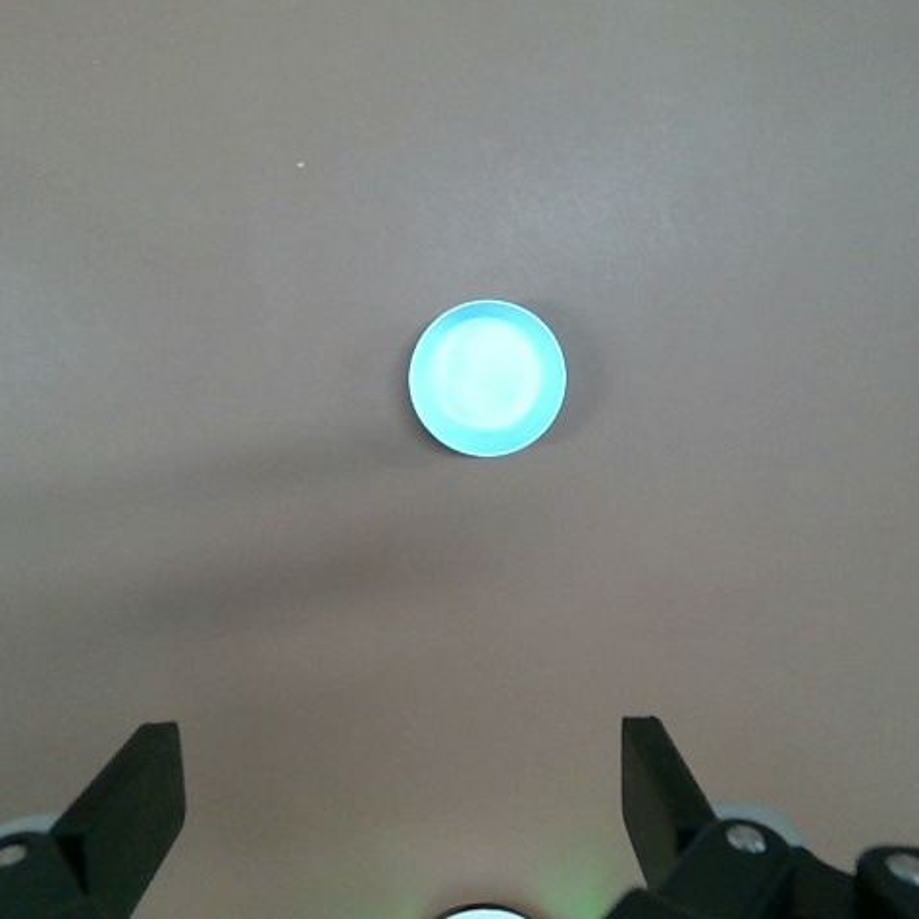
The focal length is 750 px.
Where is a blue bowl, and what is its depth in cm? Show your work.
Location: (488, 370)
Edge pixels: (409, 378), (565, 378)
Span in the image = 565 − 409 = 156 px
True span ≈ 12.5 cm
Depth = focal length × true span / span in the image = 750 × 12.5 / 156 = 60.1 cm
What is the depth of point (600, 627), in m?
0.652
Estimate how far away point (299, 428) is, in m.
0.622
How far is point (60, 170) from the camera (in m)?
0.582
